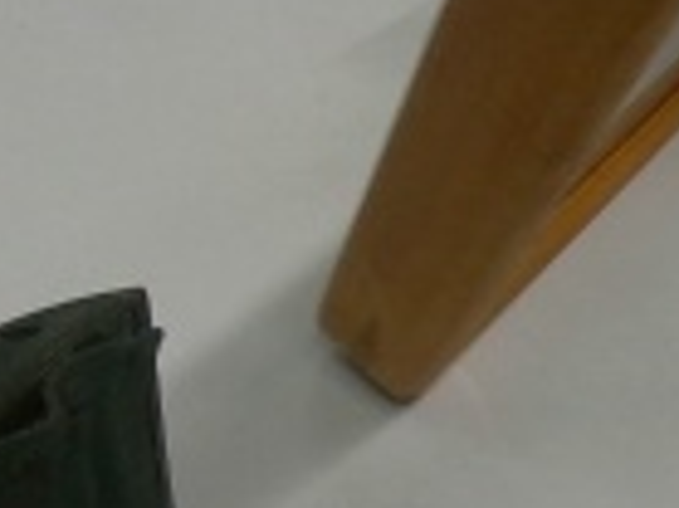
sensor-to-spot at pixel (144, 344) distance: 3.4 inches.
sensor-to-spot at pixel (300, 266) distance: 7.7 inches.
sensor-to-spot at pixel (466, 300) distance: 5.9 inches.
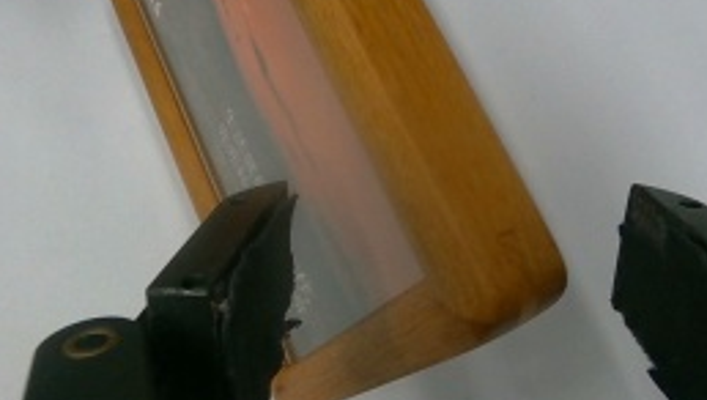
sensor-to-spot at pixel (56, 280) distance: 8.2 inches.
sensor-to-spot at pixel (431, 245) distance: 3.7 inches.
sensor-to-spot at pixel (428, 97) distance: 3.8 inches.
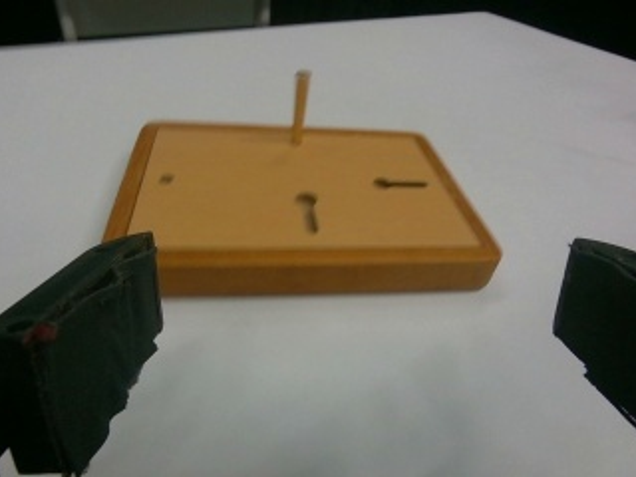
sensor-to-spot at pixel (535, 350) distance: 6.9 inches.
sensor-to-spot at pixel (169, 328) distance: 6.8 inches.
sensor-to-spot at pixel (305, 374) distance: 6.4 inches.
